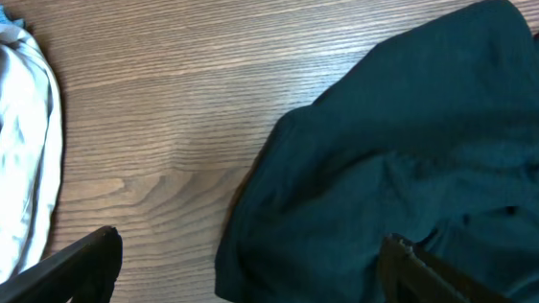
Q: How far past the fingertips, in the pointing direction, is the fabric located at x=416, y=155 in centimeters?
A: around 15.1cm
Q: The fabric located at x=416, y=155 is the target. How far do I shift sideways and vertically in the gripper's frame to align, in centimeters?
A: right 13.6cm, then down 5.6cm
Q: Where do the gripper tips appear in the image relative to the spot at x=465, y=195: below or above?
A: below
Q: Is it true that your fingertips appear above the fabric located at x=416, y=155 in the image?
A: no
